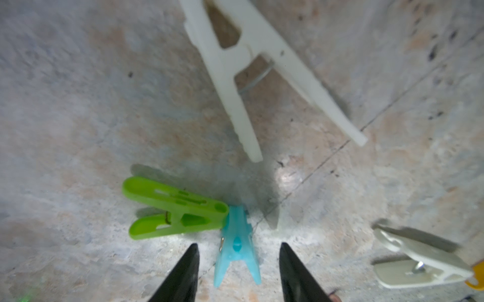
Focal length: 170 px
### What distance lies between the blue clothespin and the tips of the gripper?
11 millimetres from the fingertips.

